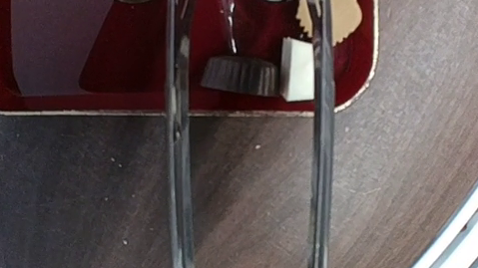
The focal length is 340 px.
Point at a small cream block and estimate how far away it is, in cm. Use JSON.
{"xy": [296, 72], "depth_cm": 14.0}
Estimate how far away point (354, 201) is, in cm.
17.9
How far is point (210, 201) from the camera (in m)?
0.190
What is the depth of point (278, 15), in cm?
15.8
